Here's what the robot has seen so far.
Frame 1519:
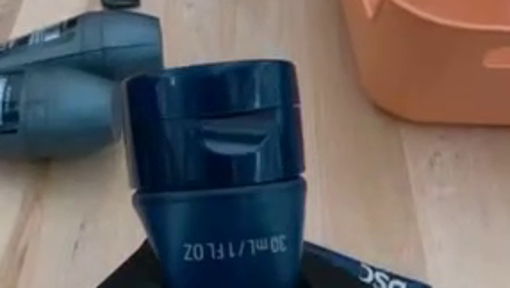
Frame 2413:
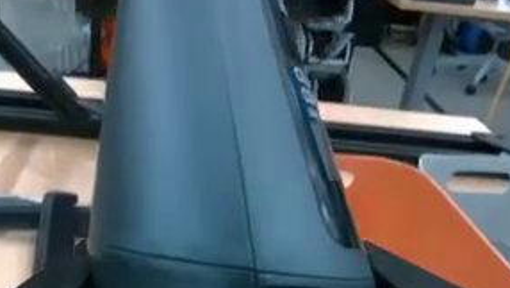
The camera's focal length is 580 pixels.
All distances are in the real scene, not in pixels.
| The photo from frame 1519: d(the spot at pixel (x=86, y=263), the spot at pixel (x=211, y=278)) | 19 cm |
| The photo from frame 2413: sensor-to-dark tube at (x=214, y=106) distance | 8 cm |
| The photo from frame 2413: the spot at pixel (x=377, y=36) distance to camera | 364 cm |
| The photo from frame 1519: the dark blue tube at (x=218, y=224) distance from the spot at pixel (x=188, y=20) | 30 cm |
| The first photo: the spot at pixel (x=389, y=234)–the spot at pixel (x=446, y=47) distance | 9 cm |
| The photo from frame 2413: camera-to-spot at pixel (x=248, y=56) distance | 9 cm |
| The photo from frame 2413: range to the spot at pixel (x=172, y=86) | 8 cm |
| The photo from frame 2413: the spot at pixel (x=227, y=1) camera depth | 9 cm |
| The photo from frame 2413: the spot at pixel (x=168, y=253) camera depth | 8 cm |
